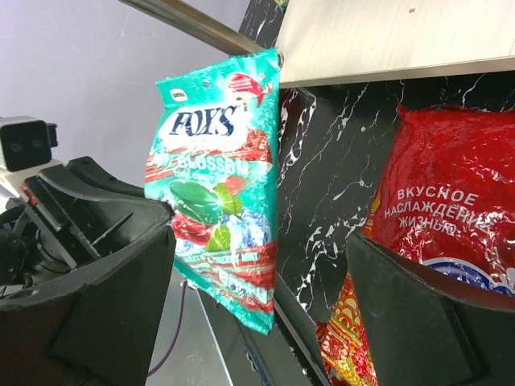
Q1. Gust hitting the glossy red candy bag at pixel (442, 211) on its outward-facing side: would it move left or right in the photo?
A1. left

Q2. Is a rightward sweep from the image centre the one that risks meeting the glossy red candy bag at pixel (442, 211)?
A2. yes

